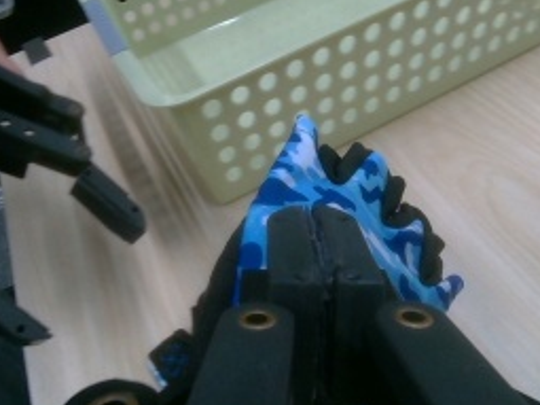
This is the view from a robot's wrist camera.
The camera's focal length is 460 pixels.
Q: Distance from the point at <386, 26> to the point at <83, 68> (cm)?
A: 27.6 cm.
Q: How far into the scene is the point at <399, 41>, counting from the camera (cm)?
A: 24.4 cm.
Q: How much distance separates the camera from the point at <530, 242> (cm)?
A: 22.0 cm.
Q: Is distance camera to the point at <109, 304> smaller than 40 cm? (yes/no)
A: Yes.
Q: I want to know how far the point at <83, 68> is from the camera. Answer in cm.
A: 39.7 cm.
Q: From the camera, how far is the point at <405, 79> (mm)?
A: 265 mm.
